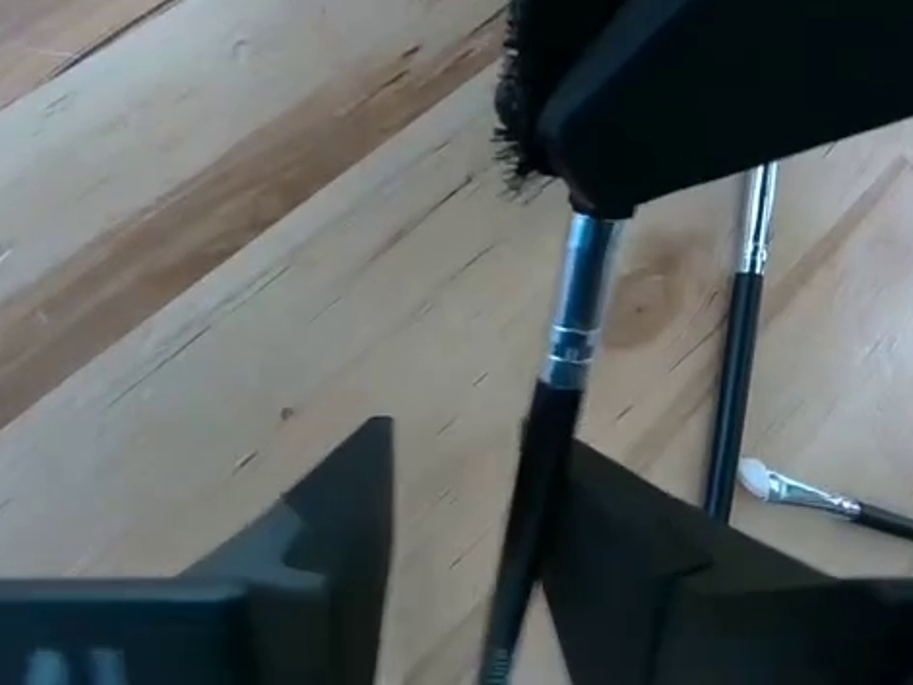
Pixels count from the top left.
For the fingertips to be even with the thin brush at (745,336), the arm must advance 0.049 meters.
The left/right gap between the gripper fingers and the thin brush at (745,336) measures 0.073 meters right.
